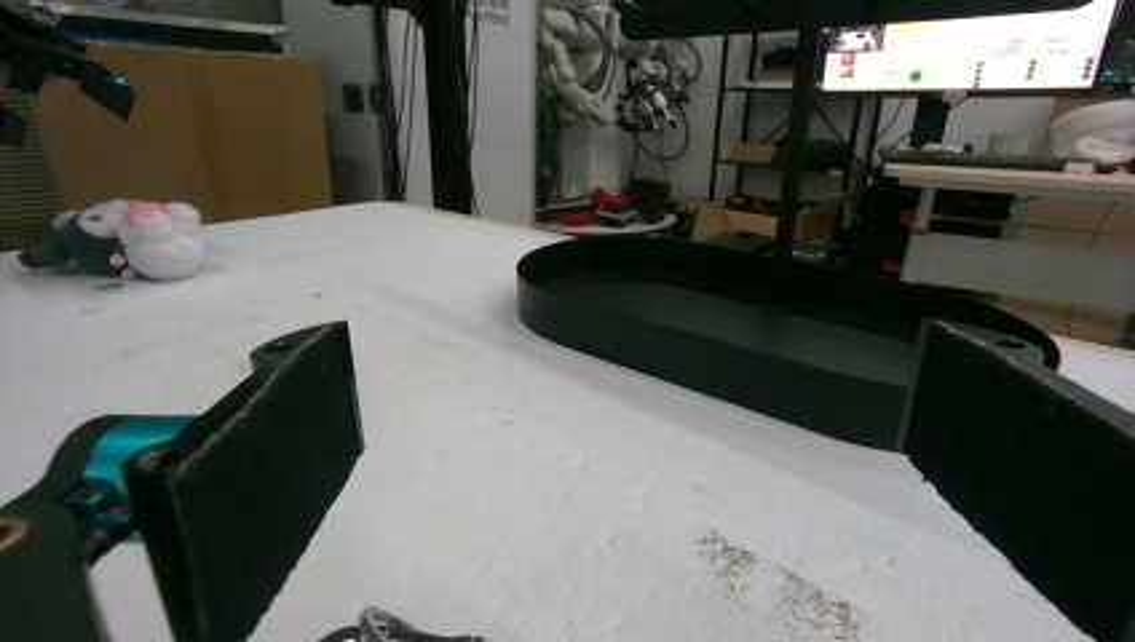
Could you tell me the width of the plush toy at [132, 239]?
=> 5.5 centimetres
